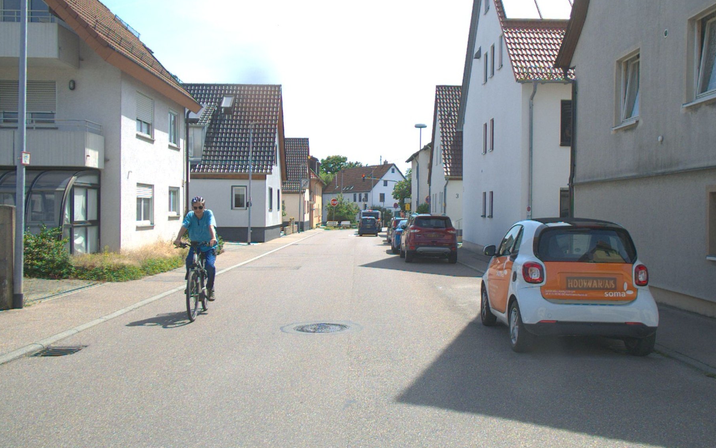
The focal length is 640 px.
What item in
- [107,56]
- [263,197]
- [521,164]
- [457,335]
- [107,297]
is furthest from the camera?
[263,197]

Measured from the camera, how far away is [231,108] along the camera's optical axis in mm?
42617

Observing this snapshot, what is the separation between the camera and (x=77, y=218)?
17.1m

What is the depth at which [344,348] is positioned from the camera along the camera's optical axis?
24.5 feet

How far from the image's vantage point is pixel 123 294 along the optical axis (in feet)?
41.7

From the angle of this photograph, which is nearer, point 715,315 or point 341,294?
point 715,315

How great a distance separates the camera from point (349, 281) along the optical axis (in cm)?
1533

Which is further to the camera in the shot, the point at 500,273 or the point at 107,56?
the point at 107,56

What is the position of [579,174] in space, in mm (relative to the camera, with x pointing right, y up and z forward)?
(5288, 1133, 15169)

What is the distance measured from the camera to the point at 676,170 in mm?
10374

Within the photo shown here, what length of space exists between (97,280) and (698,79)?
42.5 ft

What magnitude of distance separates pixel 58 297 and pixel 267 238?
89.0 feet

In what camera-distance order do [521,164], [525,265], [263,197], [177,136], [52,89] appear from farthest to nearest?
[263,197], [177,136], [521,164], [52,89], [525,265]

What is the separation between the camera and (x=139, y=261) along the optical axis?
16.4 m

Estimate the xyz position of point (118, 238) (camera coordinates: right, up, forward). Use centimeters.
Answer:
(-689, -39, 1858)

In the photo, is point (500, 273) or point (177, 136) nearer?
point (500, 273)

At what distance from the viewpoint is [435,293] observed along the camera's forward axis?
13143mm

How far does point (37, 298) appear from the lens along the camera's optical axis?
12.1 m

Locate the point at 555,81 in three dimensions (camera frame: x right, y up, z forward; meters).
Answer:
(6.30, 4.33, 20.21)

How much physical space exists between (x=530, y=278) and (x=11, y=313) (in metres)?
7.84

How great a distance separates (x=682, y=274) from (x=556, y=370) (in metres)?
4.70

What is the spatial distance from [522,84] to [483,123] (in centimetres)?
651

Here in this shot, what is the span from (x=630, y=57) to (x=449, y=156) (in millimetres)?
25315
